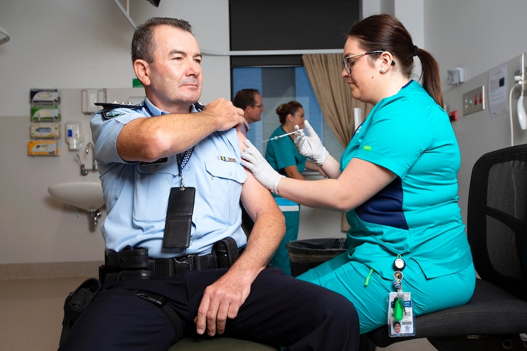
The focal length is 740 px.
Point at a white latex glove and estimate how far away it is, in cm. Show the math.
Pixel: (260, 167)
Endpoints: (244, 141), (277, 193)
Apparent size = sqrt((277 - 244)^2 + (193 - 141)^2) = 62 px
Real size ≈ 19.6 cm
Depth = focal length * real size / apparent size = 740 * 19.6 / 62 = 233.9 cm
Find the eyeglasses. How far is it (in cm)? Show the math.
Pixel: (353, 57)
Endpoints: (342, 66), (381, 50)
Apparent size = sqrt((381 - 342)^2 + (66 - 50)^2) = 42 px
Real size ≈ 13.6 cm
Depth = focal length * real size / apparent size = 740 * 13.6 / 42 = 239.6 cm
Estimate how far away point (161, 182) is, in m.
2.220
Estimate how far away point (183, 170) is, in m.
2.257
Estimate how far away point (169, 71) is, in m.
2.388
